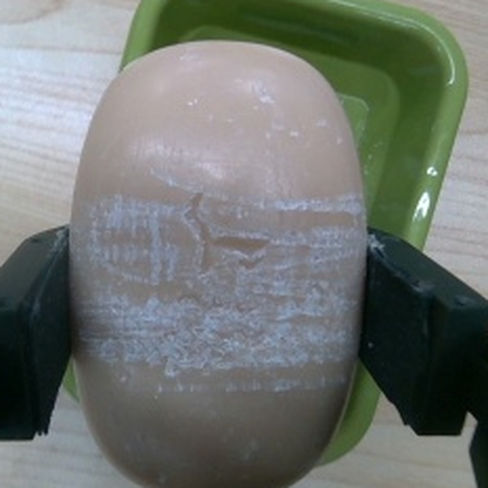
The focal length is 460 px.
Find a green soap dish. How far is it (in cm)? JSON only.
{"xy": [382, 51], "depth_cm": 12.8}
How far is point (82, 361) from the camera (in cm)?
7.8
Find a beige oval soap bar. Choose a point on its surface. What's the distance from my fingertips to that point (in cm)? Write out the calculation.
Where the fingertips would meet: pixel (219, 271), depth ≈ 11.2 cm
Beige oval soap bar: pixel (218, 223), depth ≈ 6.4 cm
Ahead = object depth − fingertip depth = 6.4 − 11.2 = -4.8 cm
Right of the fingertips ≈ -0.4 cm
Down from the fingertips ≈ -1.0 cm
Straight-line distance = √(ahead² + right² + down²) = √((-4.8)² + (-0.4)² + (-1.0)²) = 4.9 cm
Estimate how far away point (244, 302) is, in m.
0.067
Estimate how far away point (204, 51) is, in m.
0.075
